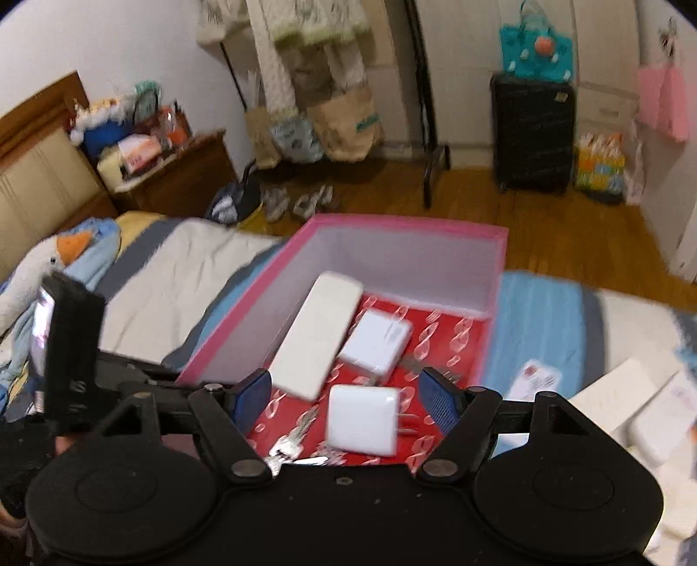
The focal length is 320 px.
The surface at (603, 164) is at a depth of 104.5 cm.
The z-distance from the camera to the surface at (235, 290) is 48.6 cm.
For the surface at (97, 405) versus the surface at (509, 84), the deeper object is the surface at (509, 84).
Measured from the camera, the surface at (539, 450) is 5.6 cm away.
Between the surface at (509, 84) and the surface at (603, 164), the distance is 61.2 cm.
From the lens, the surface at (600, 207) is about 108.0 cm away.
From where the picture was taken, the surface at (291, 101) is about 108.4 cm away.
